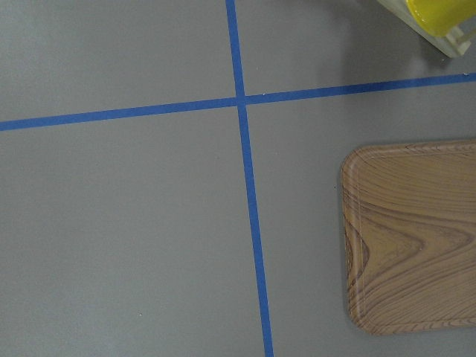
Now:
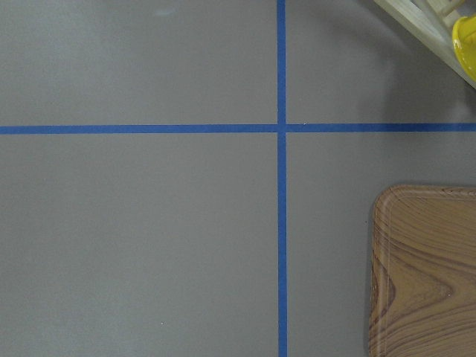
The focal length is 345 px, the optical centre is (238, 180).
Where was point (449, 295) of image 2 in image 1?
[420, 249]
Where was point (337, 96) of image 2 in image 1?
[294, 62]
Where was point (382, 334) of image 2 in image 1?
[360, 294]
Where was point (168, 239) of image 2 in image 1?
[136, 229]
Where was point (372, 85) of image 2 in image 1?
[328, 48]
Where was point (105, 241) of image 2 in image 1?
[69, 239]
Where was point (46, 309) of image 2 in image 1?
[16, 317]
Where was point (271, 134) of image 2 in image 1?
[230, 109]
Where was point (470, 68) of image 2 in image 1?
[422, 20]
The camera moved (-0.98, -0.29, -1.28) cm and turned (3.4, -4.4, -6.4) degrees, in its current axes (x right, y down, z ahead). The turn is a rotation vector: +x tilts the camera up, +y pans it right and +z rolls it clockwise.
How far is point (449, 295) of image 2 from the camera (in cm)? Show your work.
Same point in image 1: (420, 249)
Lens distortion: small
With the camera's turn undone = (420, 249) rotated by (-3.4, 4.4, 6.4) degrees = (448, 297)
Parallax in y = 297 - 295 = 2 px, too small to triangulate
Depth ≈ 38.0 cm
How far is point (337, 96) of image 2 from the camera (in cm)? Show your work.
Same point in image 1: (294, 62)
Lens distortion: small
With the camera's turn undone = (294, 62) rotated by (-3.4, 4.4, 6.4) degrees = (332, 91)
Parallax in x = 332 - 337 = -5 px, too small to triangulate
Depth ≈ 40.8 cm
